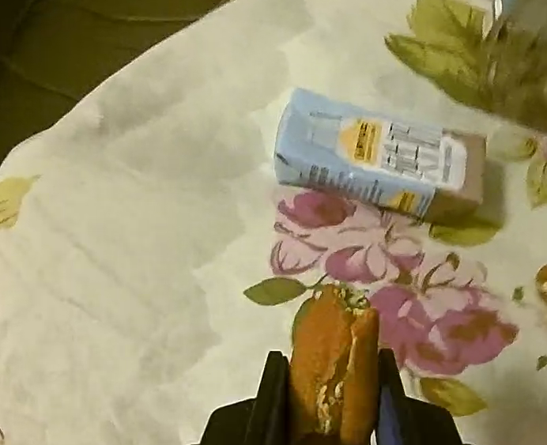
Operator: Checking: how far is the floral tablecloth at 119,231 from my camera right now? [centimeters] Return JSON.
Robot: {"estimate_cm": 25.6}
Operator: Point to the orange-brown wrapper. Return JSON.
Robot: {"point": [333, 397]}
